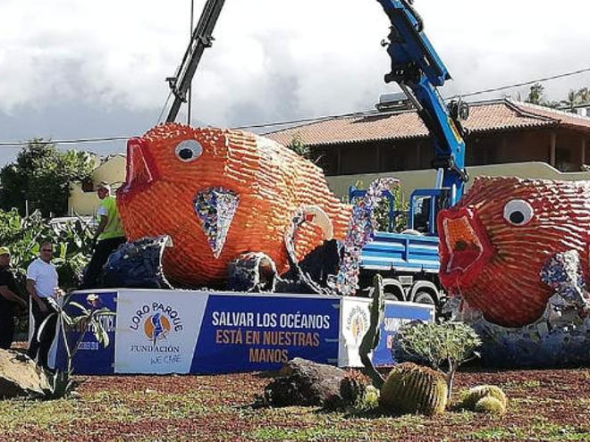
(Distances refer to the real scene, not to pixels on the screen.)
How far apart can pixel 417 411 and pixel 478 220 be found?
5.88 metres

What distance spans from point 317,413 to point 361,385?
551mm

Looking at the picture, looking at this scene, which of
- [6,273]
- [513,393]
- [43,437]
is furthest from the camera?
[6,273]

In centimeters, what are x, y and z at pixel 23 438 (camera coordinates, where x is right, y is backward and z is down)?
(-225, -916, 181)

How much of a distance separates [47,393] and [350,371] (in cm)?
333

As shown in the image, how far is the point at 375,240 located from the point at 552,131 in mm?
22233

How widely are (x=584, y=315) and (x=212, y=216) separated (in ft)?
18.3

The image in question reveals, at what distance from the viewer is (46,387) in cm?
1212

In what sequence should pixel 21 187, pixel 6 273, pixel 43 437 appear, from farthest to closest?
pixel 21 187 → pixel 6 273 → pixel 43 437

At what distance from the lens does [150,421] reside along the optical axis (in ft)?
33.4

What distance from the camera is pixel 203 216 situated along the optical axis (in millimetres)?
16439

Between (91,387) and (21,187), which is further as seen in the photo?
(21,187)

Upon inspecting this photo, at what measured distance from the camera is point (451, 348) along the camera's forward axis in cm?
1125

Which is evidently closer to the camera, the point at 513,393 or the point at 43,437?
the point at 43,437

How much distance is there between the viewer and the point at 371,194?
1669 cm

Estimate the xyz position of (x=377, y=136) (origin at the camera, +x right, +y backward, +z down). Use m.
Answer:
(3.56, -47.07, -3.65)

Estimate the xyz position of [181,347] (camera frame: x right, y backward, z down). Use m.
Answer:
(-1.56, -15.08, 1.74)

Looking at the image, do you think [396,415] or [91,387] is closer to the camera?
[396,415]

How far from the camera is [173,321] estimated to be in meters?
15.1

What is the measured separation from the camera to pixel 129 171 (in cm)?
1723

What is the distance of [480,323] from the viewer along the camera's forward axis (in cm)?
1567

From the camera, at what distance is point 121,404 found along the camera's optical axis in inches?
458

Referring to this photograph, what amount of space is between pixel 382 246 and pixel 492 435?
12.6m
